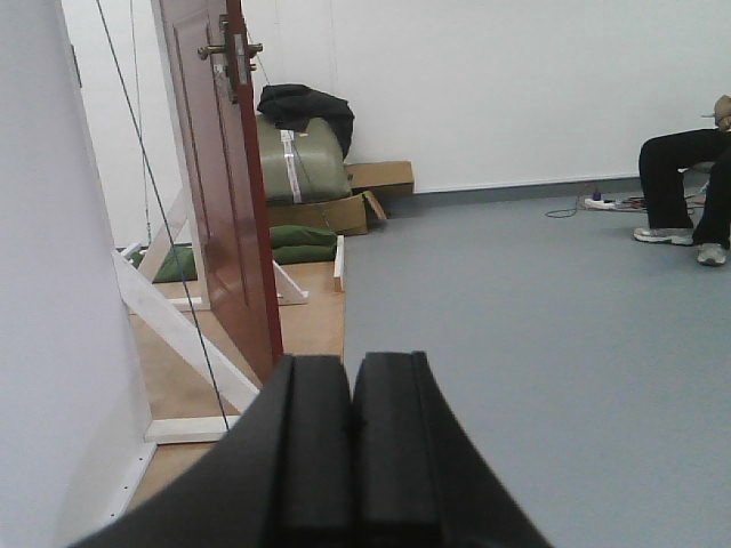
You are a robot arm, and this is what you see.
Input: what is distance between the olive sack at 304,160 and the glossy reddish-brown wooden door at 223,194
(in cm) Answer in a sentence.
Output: In the real scene, the olive sack at 304,160 and the glossy reddish-brown wooden door at 223,194 are separated by 159.6 cm, point to point.
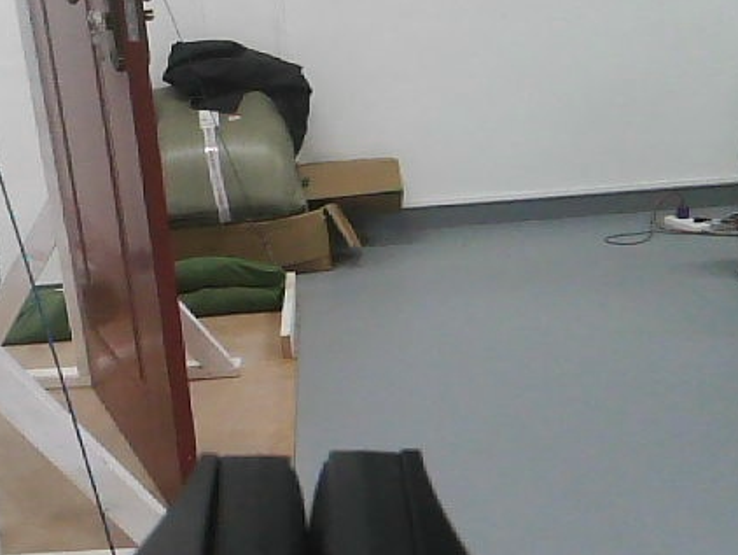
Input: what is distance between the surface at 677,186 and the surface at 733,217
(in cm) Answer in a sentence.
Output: In the real scene, the surface at 677,186 and the surface at 733,217 are separated by 31.9 cm, point to point.
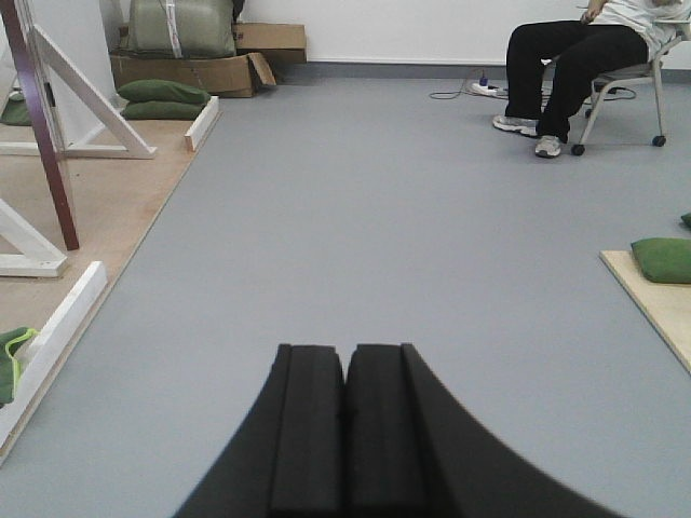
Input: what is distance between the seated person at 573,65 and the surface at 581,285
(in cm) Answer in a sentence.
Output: In the real scene, the seated person at 573,65 and the surface at 581,285 are separated by 120.3 cm, point to point.
